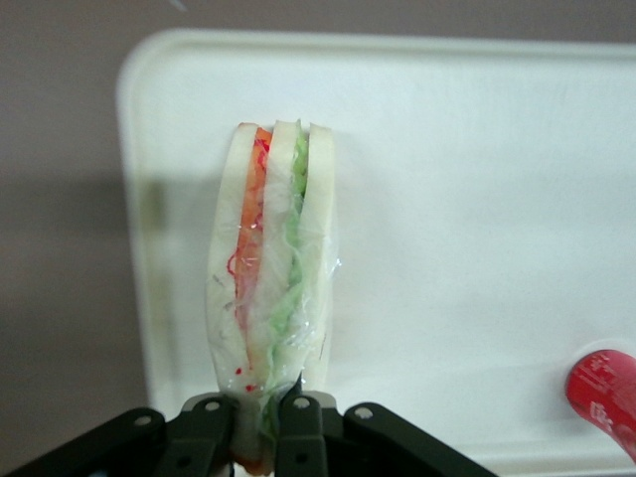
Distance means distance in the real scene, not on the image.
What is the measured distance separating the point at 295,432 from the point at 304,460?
0.014 meters

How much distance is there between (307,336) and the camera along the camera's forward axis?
14.3 centimetres

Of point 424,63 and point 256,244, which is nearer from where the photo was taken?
point 256,244

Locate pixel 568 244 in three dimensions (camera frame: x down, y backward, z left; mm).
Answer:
(1, -234, -152)

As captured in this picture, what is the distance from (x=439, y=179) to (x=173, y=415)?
21.7 cm

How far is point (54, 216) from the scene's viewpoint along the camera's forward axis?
21.0 cm

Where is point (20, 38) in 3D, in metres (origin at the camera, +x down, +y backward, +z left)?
(-0.101, -0.190, 0.148)

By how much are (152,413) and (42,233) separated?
156mm

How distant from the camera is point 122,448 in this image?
0.316 ft

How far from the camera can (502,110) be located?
8.41 inches

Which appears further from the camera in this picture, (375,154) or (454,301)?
(454,301)

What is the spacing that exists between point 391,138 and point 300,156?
2.29 inches

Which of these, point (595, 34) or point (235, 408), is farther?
point (595, 34)

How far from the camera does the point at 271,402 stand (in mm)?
129

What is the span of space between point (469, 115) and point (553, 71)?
51 millimetres

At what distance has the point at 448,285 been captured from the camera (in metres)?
0.234

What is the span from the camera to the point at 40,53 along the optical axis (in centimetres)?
19.2

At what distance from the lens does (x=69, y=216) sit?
0.211 metres

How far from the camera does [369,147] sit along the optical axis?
213 mm

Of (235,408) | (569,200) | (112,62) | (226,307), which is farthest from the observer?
(569,200)

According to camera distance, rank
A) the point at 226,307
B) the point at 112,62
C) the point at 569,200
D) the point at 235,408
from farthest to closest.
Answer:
1. the point at 569,200
2. the point at 112,62
3. the point at 226,307
4. the point at 235,408

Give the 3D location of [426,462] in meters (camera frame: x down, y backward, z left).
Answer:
(0.051, -0.090, -0.025)

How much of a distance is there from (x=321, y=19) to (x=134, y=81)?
0.102 meters
